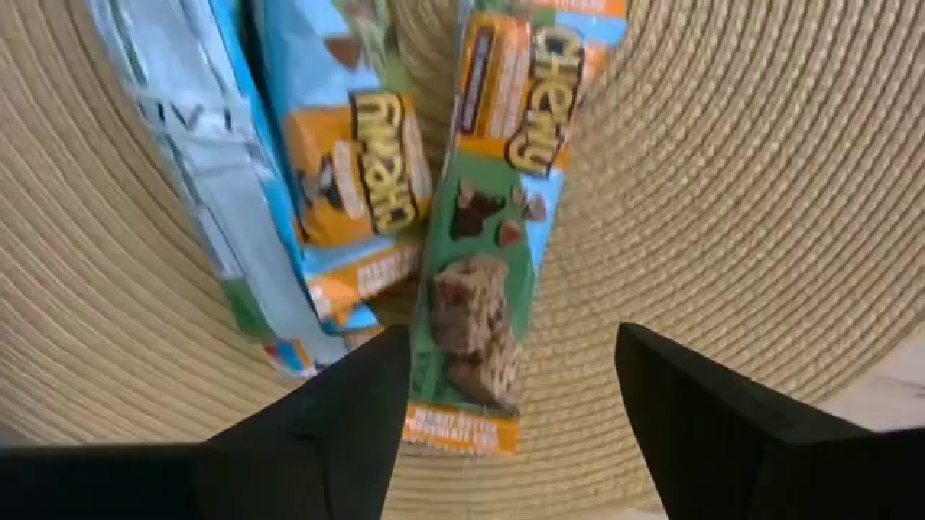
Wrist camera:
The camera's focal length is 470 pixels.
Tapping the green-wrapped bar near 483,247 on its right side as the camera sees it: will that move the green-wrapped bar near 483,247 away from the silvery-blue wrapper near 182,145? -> No.
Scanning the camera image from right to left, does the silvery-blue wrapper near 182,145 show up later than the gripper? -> Yes.
